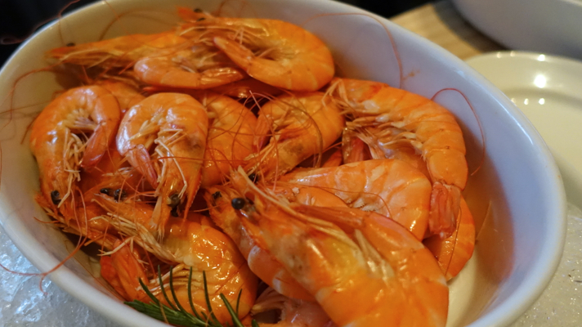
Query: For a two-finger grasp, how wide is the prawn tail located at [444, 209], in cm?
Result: 1.1 centimeters
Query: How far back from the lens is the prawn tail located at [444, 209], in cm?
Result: 22.5 centimeters
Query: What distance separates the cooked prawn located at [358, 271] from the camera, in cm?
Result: 19.8 centimeters
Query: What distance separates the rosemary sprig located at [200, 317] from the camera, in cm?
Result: 22.0 centimeters
